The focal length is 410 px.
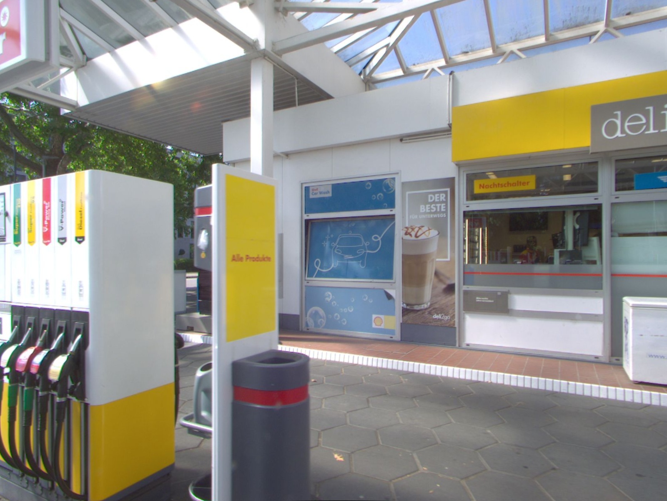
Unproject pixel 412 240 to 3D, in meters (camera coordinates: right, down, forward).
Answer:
(1.32, -0.16, 6.86)

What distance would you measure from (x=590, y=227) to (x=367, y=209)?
343 cm

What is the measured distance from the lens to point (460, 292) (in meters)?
6.48

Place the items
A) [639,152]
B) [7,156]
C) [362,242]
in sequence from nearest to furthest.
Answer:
[639,152] < [362,242] < [7,156]

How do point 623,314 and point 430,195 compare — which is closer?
point 623,314

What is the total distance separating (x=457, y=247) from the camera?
6488 millimetres

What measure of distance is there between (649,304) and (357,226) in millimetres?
4412

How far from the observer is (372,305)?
7.22m

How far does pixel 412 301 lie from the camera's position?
680 cm

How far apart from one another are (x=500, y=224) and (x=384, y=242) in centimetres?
515

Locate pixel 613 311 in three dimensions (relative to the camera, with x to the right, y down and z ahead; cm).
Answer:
(377, 79, 546)

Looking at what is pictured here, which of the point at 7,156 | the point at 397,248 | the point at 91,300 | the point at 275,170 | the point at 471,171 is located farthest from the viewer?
the point at 7,156

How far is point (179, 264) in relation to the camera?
2.03m

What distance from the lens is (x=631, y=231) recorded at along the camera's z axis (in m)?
5.45

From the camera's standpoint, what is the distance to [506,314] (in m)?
6.12

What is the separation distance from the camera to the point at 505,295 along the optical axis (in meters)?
6.09

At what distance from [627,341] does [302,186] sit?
18.7 feet

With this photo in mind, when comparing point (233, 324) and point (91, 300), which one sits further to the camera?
point (233, 324)

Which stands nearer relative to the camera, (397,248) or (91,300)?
(91,300)

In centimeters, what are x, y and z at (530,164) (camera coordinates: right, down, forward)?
(291, -122, 603)

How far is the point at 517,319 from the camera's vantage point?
604 cm

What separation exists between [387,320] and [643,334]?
360 cm

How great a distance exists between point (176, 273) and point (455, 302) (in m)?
4.96
